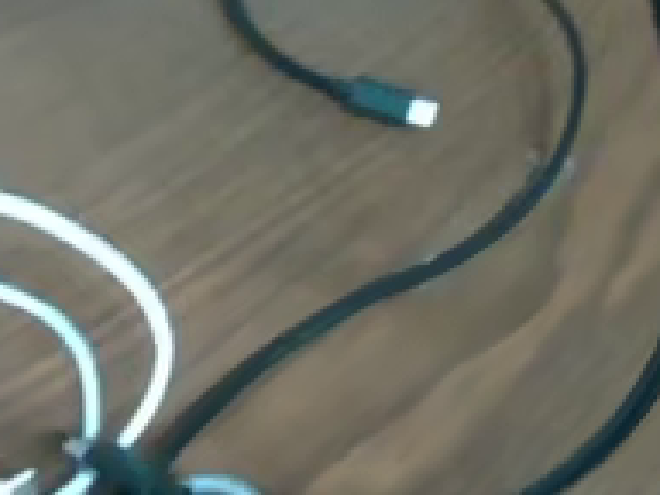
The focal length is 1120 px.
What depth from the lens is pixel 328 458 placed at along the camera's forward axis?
0.281 m

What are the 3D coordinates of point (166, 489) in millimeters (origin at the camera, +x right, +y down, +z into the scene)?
(-37, 55, 262)

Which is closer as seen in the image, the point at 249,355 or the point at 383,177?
the point at 249,355

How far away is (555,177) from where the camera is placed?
14.29 inches

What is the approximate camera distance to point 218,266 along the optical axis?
31.3cm

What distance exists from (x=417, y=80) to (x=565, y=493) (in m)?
0.157

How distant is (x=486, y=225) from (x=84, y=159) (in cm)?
12.2

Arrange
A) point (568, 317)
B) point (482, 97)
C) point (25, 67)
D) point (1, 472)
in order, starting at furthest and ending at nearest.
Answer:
point (482, 97)
point (25, 67)
point (568, 317)
point (1, 472)

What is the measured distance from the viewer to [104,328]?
293 millimetres

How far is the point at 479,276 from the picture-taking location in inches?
12.99

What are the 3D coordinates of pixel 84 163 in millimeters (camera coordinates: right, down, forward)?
(-71, -25, 327)

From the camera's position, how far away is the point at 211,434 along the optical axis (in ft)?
0.915

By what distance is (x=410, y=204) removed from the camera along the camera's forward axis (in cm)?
34.4

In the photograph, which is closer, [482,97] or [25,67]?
[25,67]

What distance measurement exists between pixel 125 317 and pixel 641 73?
0.223 meters

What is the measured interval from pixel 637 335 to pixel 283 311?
0.106 m

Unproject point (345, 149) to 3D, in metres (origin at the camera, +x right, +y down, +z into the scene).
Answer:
(0.005, -0.031, 0.354)

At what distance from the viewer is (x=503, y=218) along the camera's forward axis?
347 millimetres

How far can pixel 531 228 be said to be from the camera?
34.7 cm

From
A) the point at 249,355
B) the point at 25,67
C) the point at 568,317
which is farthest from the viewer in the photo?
the point at 25,67

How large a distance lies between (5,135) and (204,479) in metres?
0.123

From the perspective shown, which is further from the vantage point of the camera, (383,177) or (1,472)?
(383,177)

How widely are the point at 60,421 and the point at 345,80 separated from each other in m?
0.151
